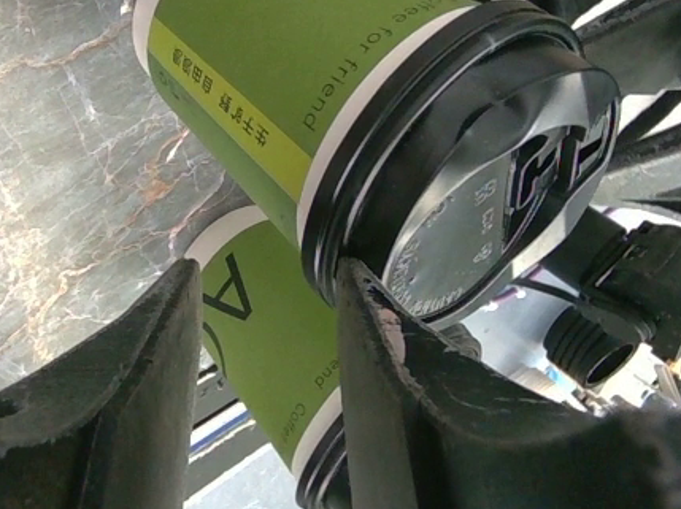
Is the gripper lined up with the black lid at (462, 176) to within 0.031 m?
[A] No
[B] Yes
[A] No
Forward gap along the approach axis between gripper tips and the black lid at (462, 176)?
0.5 cm
